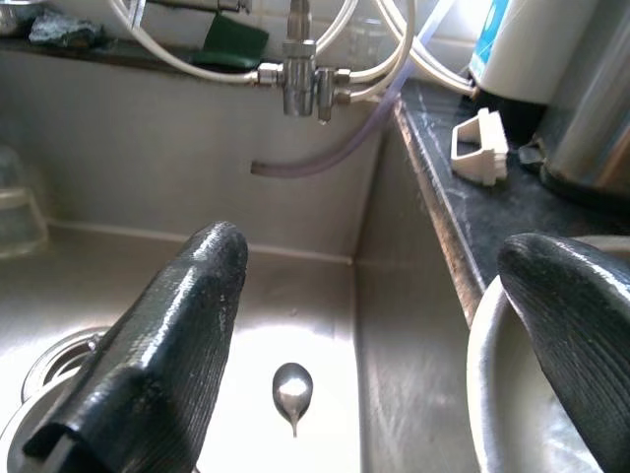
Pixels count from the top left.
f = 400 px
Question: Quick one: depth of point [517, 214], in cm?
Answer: about 23.4 cm

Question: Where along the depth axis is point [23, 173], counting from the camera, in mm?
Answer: about 451 mm

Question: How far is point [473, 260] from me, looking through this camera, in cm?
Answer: about 19.4 cm

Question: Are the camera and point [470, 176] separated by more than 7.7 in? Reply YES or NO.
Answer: YES

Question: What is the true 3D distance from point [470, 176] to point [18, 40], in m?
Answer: about 0.467 m

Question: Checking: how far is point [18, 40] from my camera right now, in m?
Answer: about 0.406 m

